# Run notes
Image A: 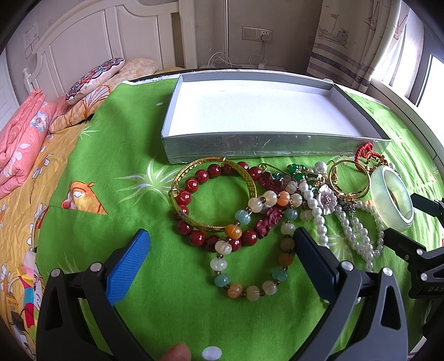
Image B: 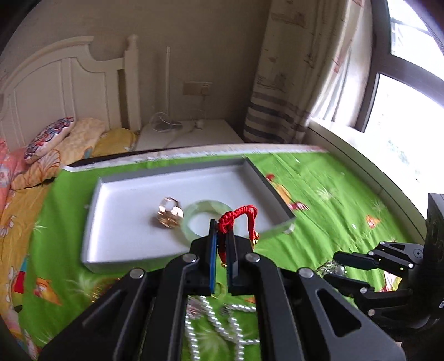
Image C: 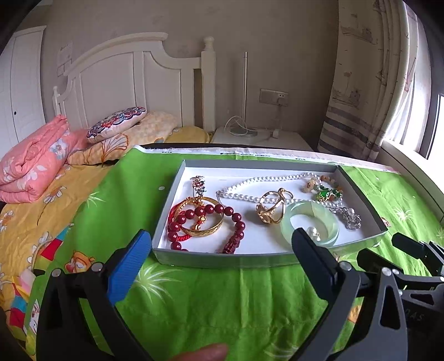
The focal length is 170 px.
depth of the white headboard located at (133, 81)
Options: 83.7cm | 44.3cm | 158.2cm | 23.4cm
83.7cm
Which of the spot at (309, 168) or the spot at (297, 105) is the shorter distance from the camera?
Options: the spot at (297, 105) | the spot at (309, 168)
the spot at (309, 168)
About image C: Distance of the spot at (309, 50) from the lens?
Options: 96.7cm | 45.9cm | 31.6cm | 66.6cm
66.6cm
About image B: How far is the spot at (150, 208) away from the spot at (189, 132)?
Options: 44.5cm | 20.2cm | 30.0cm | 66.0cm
66.0cm
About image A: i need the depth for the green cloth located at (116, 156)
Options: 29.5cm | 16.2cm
16.2cm
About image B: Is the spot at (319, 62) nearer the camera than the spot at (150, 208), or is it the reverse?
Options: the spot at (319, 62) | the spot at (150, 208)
the spot at (150, 208)
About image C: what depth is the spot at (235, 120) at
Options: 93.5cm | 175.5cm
93.5cm
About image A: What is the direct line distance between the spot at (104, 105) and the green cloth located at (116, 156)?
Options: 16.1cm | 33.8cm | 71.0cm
16.1cm
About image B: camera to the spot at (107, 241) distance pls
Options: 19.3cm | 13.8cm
19.3cm
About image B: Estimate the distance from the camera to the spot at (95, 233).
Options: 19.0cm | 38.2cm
19.0cm
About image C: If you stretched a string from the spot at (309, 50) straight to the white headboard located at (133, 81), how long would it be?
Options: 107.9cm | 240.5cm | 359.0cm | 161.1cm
107.9cm
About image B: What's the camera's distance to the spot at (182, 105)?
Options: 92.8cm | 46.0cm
92.8cm
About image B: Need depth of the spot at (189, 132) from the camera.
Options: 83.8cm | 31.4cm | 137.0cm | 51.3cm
83.8cm
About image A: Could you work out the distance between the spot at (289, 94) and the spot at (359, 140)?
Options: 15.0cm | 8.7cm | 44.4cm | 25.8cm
15.0cm
